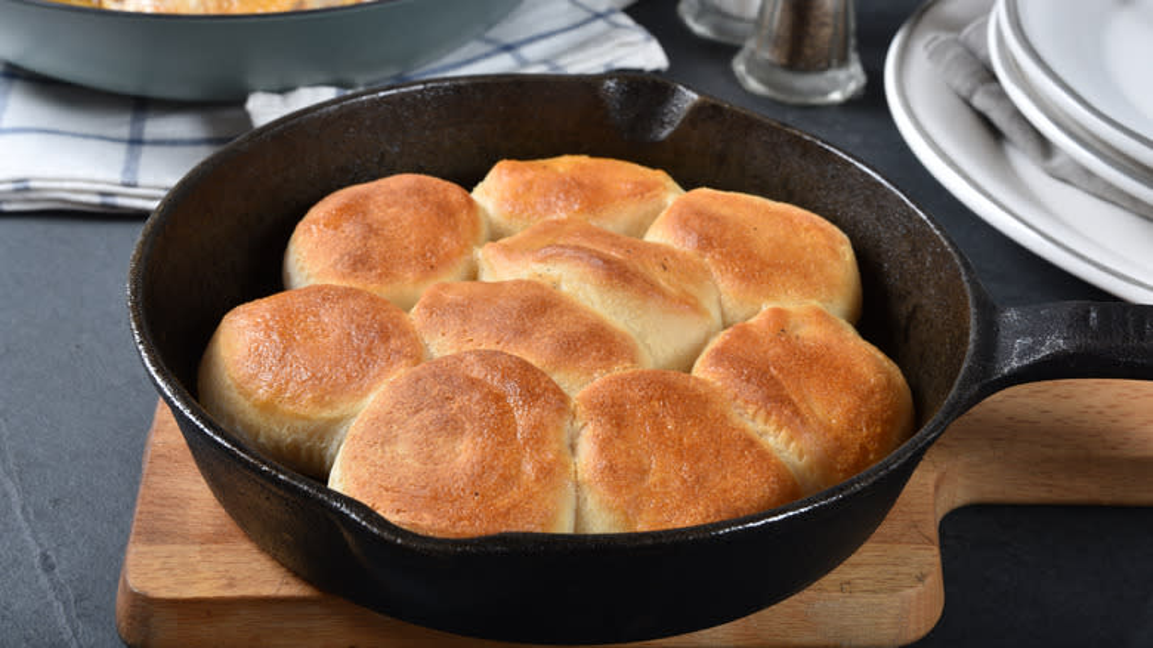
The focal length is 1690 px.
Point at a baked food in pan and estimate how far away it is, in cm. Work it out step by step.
Location: (605, 358)
Opposite edges: (215, 352), (900, 376)
Size in pixels = sqrt((900 - 215)^2 + (376 - 352)^2) = 685 px
Real size: about 21.2 cm
Depth = focal length * real size / size in pixels = 1690 * 21.2 / 685 = 52.3 cm
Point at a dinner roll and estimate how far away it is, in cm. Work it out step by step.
Location: (464, 450)
Opposite edges: (337, 456), (568, 444)
Size in pixels = sqrt((568 - 337)^2 + (456 - 444)^2) = 231 px
Real size: about 6.6 cm
Depth = focal length * real size / size in pixels = 1690 * 6.6 / 231 = 48.3 cm
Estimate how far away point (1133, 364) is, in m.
0.504
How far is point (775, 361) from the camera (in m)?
0.528
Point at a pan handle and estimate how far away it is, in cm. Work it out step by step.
Location: (1066, 343)
Opposite edges: (974, 363), (1152, 333)
Size in pixels = sqrt((1152 - 974)^2 + (363 - 333)^2) = 181 px
Real size: about 5.4 cm
Depth = focal length * real size / size in pixels = 1690 * 5.4 / 181 = 50.4 cm
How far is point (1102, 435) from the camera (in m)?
0.583
